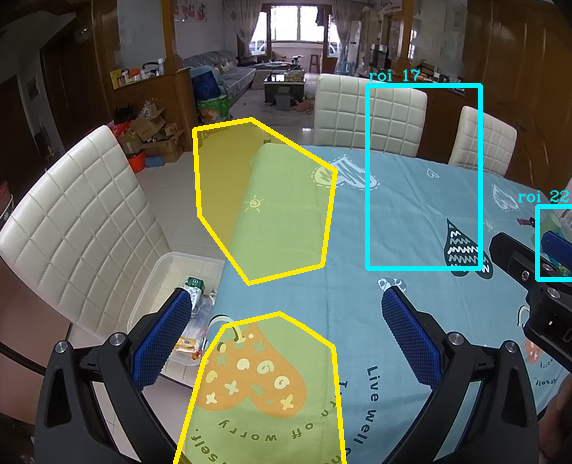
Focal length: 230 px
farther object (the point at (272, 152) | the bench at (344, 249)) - the point at (272, 152)
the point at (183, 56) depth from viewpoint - 2.75 metres
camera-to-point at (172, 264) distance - 0.59 metres
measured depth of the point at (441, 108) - 1.58 metres
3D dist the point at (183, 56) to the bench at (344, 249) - 4.17 metres
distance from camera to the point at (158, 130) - 1.84 metres
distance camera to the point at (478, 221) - 0.46 metres
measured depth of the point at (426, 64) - 1.61 metres
